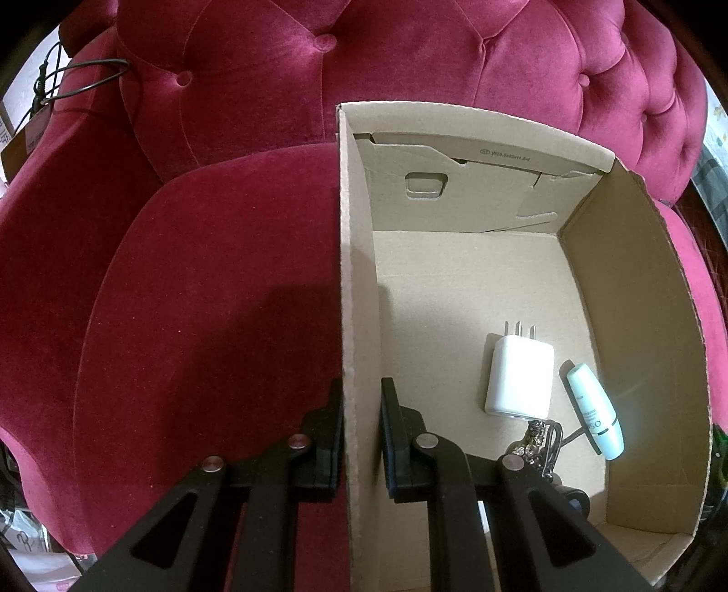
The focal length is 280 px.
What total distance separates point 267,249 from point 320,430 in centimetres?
18.3

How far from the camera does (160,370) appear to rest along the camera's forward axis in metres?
0.183

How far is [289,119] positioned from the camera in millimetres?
273

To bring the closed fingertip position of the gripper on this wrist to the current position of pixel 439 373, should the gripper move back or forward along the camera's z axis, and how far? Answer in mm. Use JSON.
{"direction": "forward", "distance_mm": 48}

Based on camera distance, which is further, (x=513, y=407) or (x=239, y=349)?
(x=239, y=349)

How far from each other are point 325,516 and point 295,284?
0.540 ft

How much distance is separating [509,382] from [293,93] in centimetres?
35.2

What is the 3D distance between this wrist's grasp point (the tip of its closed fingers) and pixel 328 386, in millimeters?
50

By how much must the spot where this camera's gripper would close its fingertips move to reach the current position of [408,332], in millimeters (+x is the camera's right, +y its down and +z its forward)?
(35, -23, 60)

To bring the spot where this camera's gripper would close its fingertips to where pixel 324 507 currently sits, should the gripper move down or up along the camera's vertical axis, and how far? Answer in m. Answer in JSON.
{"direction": "down", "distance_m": 0.084}

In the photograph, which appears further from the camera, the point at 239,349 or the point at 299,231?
the point at 299,231

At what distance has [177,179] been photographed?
29.8 cm

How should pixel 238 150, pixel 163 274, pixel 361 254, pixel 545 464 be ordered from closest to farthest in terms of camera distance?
pixel 361 254 < pixel 545 464 < pixel 163 274 < pixel 238 150

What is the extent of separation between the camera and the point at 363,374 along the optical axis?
0.083 m

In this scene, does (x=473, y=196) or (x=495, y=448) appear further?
(x=473, y=196)

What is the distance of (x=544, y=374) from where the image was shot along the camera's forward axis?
14.8cm

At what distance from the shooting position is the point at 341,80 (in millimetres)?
232

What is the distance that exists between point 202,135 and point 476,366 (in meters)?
0.402

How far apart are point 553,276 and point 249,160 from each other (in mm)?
357

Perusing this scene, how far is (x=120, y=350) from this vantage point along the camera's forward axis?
0.623 feet

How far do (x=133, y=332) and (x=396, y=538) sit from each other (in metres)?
0.270

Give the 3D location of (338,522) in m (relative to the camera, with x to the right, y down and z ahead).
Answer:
(-0.012, 0.127, 0.139)

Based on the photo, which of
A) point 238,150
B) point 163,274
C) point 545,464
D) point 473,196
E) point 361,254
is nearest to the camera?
point 361,254

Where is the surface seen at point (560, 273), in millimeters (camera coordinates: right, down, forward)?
(185, -38, 205)

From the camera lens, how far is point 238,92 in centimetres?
23.1

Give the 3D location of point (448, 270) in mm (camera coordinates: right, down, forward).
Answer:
(71, -35, 208)

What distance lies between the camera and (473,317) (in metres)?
0.193
